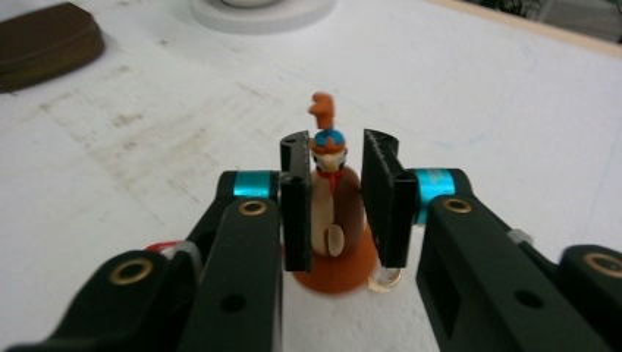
Measured from the camera, the closer of the spot at pixel (28, 87) and the spot at pixel (344, 182) is the spot at pixel (344, 182).
The distance between the lens and the spot at pixel (258, 131) is 23 cm.
The depth of the spot at pixel (412, 78) is 27 cm.
Measured point to point, the spot at pixel (16, 295) and the spot at pixel (238, 134) are 15 cm apart.
Measured from the camera, the closer of the spot at pixel (238, 134) and the spot at pixel (527, 217) is the spot at pixel (527, 217).
